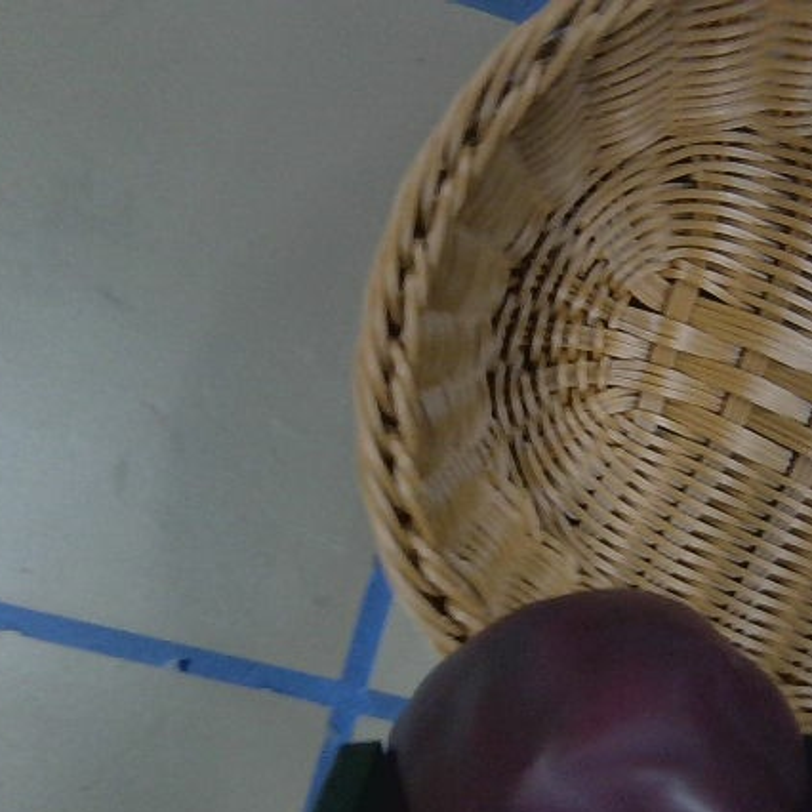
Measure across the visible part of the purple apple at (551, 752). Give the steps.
Physical size ≈ 5.9 cm
Endpoints: (395, 752), (803, 752)
Apparent size = 803 − 395 = 408 px
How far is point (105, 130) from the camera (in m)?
0.277
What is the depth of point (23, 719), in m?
0.305
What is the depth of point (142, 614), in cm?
30.2
